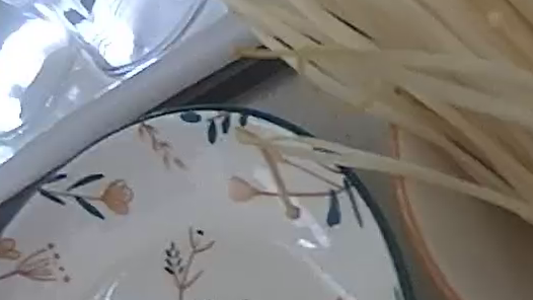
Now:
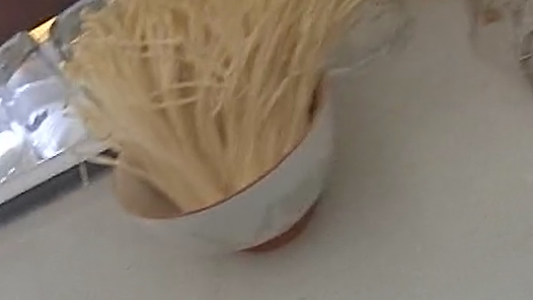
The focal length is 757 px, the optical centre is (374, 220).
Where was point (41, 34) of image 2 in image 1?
out of view
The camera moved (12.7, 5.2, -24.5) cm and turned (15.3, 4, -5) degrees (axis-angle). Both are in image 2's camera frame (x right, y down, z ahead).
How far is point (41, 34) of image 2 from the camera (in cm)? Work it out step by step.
In image 1: out of view, so can't triangulate
Estimated depth ≈ 51.1 cm
